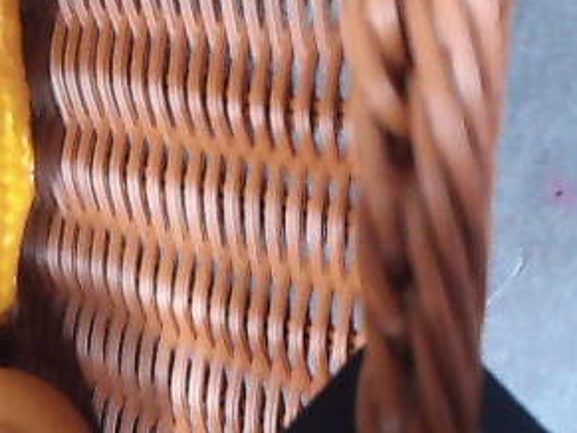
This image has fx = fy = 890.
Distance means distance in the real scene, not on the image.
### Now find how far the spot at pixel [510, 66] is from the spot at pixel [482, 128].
approx 19.7 cm

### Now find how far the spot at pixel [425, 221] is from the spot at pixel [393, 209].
approx 0.4 cm

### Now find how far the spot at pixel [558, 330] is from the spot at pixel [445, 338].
approx 20.6 cm

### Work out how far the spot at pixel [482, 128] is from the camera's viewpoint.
8.7 cm or so.

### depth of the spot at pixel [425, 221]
I'd estimate 9.0 cm.

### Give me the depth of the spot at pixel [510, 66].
Estimated at 27.4 cm.

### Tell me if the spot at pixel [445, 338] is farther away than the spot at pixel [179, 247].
No.

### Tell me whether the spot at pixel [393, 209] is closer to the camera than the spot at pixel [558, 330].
Yes.

